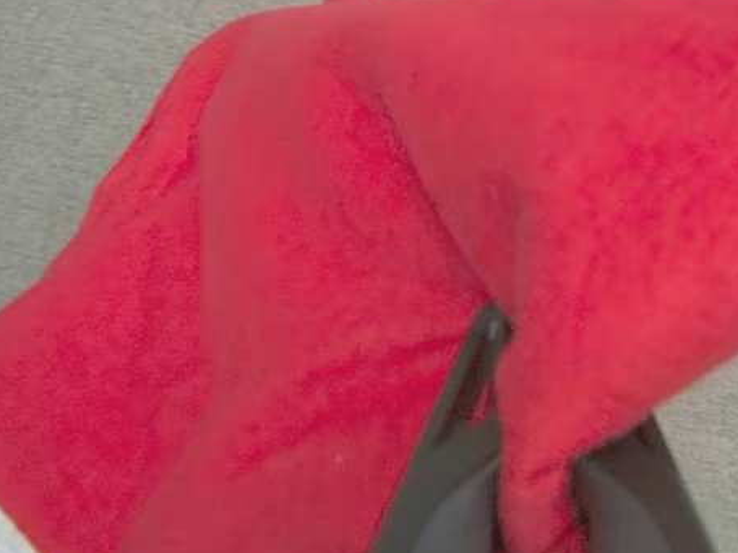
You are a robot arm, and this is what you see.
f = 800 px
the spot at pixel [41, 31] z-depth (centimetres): 28
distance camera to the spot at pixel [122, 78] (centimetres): 27
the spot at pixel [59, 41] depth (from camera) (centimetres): 28
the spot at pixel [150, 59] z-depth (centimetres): 28
